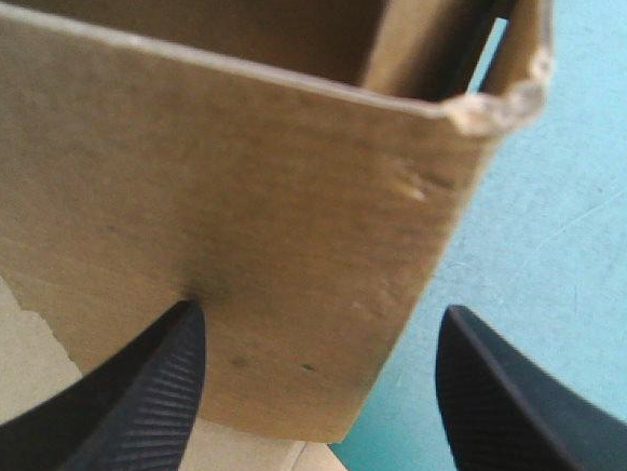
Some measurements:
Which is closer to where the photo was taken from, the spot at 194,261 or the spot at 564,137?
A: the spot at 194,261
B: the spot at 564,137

A

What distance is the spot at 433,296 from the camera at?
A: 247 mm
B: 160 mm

A

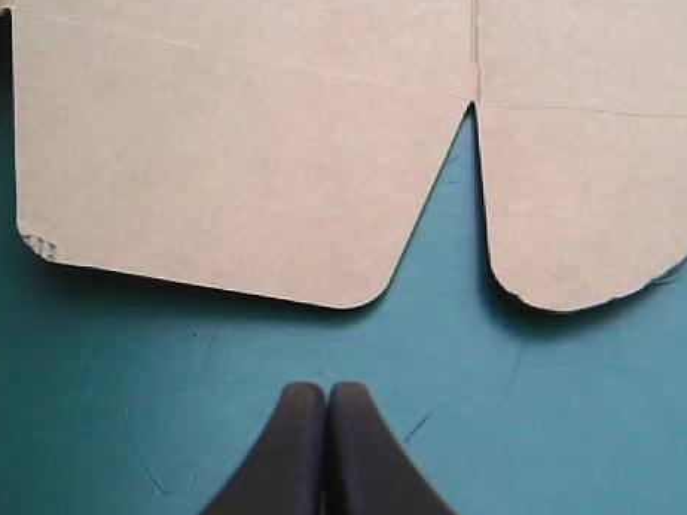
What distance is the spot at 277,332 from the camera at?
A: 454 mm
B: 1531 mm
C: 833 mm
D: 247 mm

D

